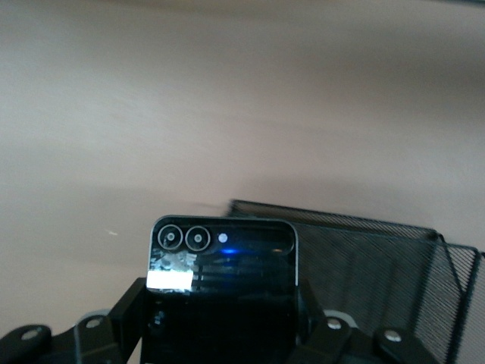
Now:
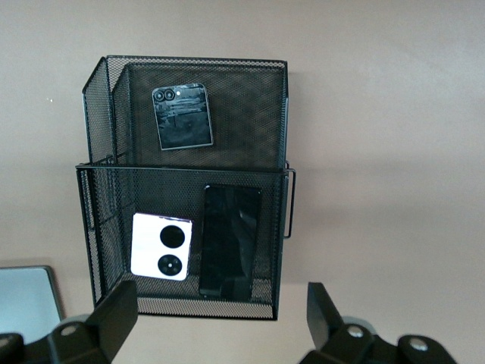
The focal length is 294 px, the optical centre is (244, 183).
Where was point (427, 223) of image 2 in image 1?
out of view
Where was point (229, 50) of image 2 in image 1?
[370, 200]
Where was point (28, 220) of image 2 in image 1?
out of view
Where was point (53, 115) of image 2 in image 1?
[110, 252]
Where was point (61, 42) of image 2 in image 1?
[144, 161]
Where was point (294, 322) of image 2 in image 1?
out of view
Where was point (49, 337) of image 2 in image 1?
on the gripper
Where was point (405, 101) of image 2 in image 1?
out of view
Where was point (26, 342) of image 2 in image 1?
on the gripper
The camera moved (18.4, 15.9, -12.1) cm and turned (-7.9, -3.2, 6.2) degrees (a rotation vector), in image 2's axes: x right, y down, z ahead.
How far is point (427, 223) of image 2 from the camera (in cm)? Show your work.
Same point in image 1: out of view, so can't triangulate
Depth by eye ≈ 50.0 cm
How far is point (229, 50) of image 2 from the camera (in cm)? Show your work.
Same point in image 1: (370, 200)
Lens distortion: small
With the camera's turn undone = (370, 200) rotated by (7.9, 3.2, -6.2) degrees = (390, 144)
Parallax in x = 390 - 229 = 161 px
Pixels from centre = 390 - 244 = 146 px
Depth = (focal length × move right - pixels from centre × move ahead) / parallax = (294 × 18.4 - 146 × (-12.1)) / 161 = (5409.6 - (-1766.6)) / 161 = 7176.2 / 161 = 44.6 cm
